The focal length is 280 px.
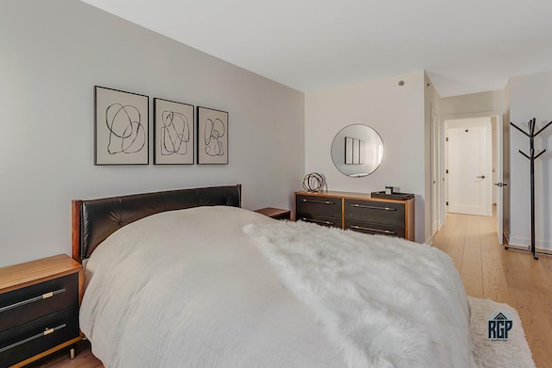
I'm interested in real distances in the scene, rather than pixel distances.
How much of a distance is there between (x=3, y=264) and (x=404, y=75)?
4.28m

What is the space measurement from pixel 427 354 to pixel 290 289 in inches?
23.3

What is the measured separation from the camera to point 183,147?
8.98ft

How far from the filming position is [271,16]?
2257mm

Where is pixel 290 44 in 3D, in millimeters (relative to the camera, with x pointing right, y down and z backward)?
(144, -1372, -2782)

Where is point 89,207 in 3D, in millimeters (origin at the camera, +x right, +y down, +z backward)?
(-1330, 169, -2037)

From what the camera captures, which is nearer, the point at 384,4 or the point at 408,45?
the point at 384,4

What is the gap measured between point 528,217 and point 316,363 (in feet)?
14.7

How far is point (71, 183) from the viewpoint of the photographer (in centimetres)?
205

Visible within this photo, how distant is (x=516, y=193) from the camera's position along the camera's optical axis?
3.93 meters

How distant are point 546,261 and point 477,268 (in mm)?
1005

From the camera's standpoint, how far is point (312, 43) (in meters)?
2.76

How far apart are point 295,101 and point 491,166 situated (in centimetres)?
502

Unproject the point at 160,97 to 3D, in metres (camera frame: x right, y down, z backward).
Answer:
(-1.04, -0.78, -2.57)

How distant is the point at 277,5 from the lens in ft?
6.90

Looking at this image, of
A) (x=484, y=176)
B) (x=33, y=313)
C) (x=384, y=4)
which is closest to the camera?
(x=33, y=313)

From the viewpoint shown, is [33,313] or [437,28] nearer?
[33,313]

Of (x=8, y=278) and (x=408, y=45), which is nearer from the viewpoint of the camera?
(x=8, y=278)

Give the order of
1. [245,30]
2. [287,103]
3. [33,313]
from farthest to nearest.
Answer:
[287,103], [245,30], [33,313]

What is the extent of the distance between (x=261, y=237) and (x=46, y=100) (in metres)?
1.74

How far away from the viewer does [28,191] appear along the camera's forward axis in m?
1.87

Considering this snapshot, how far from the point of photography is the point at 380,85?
3837 millimetres

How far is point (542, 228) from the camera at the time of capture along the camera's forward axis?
12.3 ft
